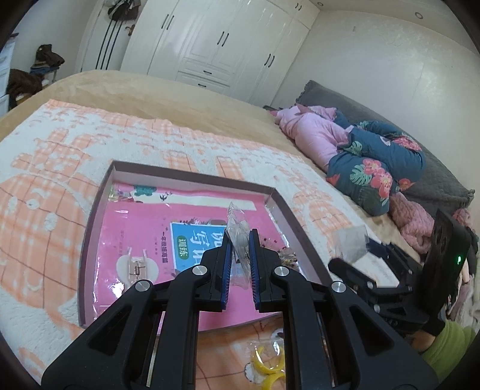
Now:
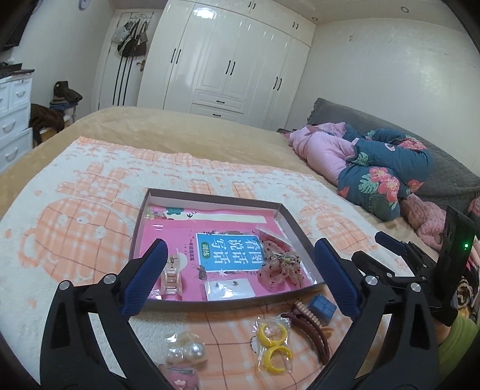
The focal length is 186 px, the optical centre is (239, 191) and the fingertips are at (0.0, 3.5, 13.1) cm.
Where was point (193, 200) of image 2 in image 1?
[168, 177]
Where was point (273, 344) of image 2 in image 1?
[271, 371]
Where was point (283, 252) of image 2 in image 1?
[280, 249]
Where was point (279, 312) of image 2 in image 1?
[274, 328]
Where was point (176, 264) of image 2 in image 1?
[143, 269]
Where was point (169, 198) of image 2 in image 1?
[138, 174]
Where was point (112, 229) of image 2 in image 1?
[64, 216]
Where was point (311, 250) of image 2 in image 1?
[310, 247]
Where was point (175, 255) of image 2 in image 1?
[142, 256]
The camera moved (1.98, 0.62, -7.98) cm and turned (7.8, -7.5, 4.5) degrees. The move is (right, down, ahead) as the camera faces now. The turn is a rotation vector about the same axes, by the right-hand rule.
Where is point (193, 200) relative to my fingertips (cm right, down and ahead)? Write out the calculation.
Same point in image 1: (168, 177)
Lens distortion: small
With the camera's turn undone = (168, 177) rotated by (-7.8, 7.5, -4.5) degrees = (195, 207)
Disparity in y = 207 − 200 = 7 px, too small to triangulate
Depth ≈ 37.0 cm
Right of the camera ≈ -9.5 cm
Down from the camera ≈ 1.8 cm
From the fingertips = (right, down, depth) − fingertips = (-9.5, 1.8, 37.0) − (0.0, 3.5, 13.1) = (-9.5, -1.7, 23.9) cm
Would the fingertips close on that exact spot? no
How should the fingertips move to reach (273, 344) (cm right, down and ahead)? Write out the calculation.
Same point in image 1: (271, 371)
Lens distortion: too large to triangulate
Depth ≈ 16.0 cm
Right of the camera ≈ 3.9 cm
Down from the camera ≈ 18.1 cm
From the fingertips = (right, down, depth) − fingertips = (3.9, 18.1, 16.0) − (0.0, 3.5, 13.1) = (3.9, 14.6, 2.9) cm
Would the fingertips close on that exact spot? no
